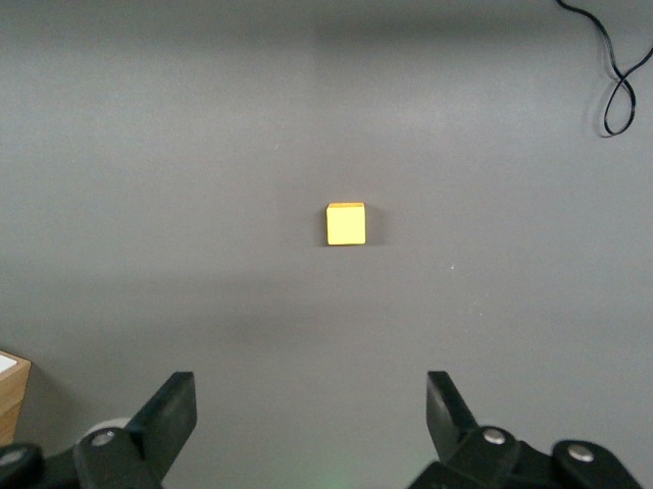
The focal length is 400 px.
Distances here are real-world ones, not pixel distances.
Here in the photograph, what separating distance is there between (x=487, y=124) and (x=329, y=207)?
9.62 inches

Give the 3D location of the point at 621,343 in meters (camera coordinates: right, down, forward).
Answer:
(0.443, 0.148, 0.592)

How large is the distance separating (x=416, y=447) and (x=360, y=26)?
64.8 centimetres

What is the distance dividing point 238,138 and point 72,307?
1.275 ft

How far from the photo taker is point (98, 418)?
2.215 feet

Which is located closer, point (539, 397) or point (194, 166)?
point (194, 166)

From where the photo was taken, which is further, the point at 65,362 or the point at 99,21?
the point at 65,362

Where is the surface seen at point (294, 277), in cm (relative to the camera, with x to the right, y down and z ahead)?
(-5.3, 4.8, 60.0)

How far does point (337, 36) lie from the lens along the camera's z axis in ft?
1.72

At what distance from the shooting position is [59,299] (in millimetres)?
632

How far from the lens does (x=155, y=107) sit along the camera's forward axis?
559 mm

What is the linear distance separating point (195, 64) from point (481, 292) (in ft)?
1.72

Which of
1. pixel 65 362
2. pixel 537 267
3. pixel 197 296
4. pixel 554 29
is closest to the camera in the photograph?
pixel 554 29

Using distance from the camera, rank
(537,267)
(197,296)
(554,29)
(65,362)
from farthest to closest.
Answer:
(65,362)
(197,296)
(537,267)
(554,29)

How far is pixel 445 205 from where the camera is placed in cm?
56.4

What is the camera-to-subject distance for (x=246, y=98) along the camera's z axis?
549 mm

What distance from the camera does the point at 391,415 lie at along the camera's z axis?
25.19 inches

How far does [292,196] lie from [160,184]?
0.647 ft

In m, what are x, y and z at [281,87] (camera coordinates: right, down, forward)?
(-0.066, -0.220, 0.543)

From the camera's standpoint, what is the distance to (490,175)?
551 mm

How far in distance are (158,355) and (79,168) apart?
0.32 metres

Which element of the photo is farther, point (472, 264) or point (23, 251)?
point (23, 251)

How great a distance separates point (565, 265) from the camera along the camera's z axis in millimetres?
572
